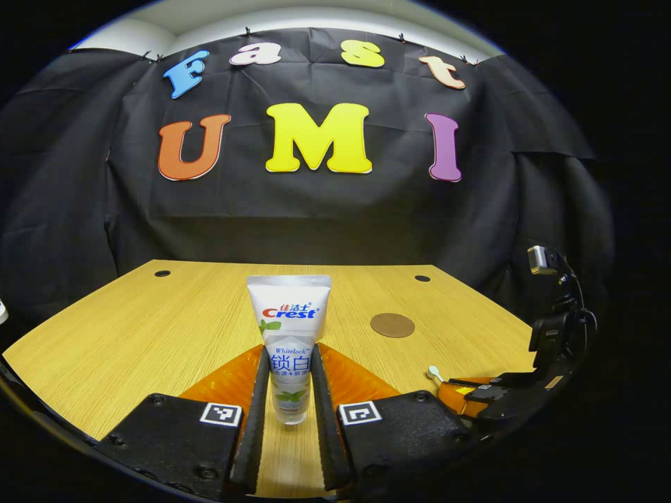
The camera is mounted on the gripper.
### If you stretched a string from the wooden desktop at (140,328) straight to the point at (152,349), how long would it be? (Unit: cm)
Approximately 7.4 cm.

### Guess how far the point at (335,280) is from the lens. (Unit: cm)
58.6 cm.

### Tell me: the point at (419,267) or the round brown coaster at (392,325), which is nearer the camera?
The round brown coaster at (392,325), I think.

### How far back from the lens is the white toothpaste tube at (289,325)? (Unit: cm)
12.4 cm from the camera.

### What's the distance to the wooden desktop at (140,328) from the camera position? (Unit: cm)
Depth: 25.3 cm.

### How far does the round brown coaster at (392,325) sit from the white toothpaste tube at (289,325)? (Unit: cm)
roughly 31.9 cm

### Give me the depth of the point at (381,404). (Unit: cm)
It's 6.9 cm away.

